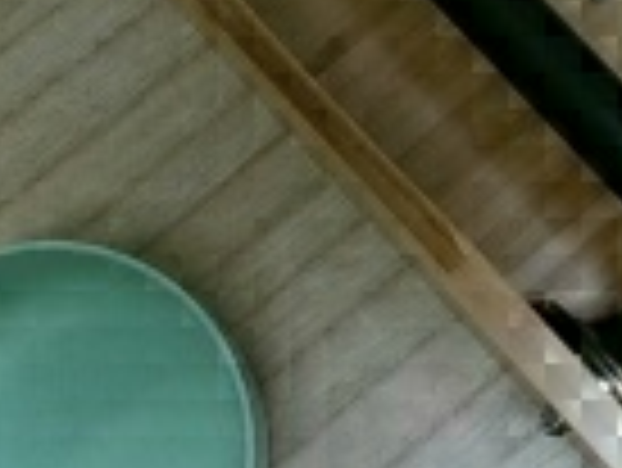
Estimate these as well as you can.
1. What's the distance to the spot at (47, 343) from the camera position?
about 42.3 cm
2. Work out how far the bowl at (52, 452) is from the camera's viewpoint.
about 42.0 cm
